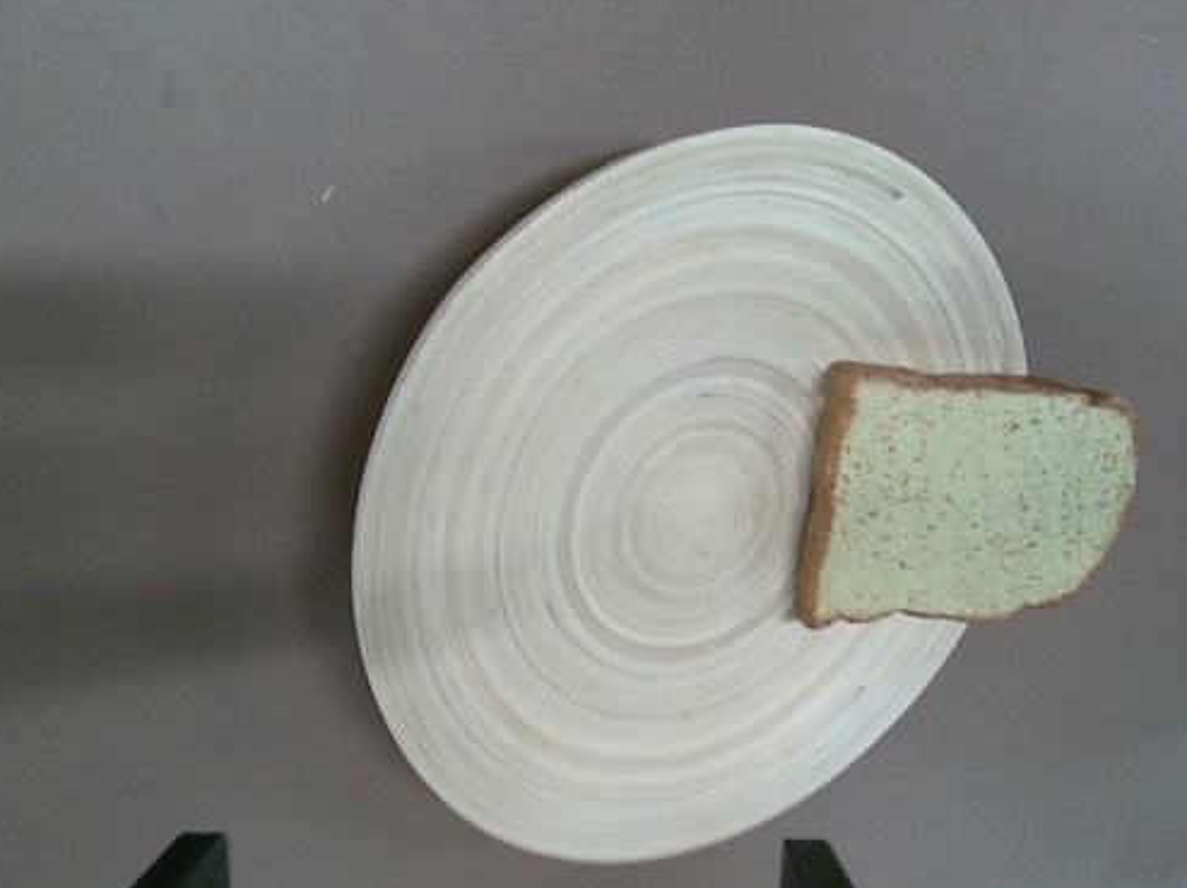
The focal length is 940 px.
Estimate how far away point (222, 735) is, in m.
0.346
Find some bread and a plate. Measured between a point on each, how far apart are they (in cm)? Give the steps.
Bread: pixel (971, 499), depth ≈ 39.4 cm
Plate: pixel (610, 518), depth ≈ 37.1 cm
Offset in the image plane ≈ 15.5 cm
Depth offset = 39.4 - 37.1 = 2.3 cm
Total distance = sqrt(offset in the image plane^2 + depth offset^2) = sqrt(15.5^2 + 2.3^2) = 15.7 cm
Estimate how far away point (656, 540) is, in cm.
38.5
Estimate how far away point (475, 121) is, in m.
0.305
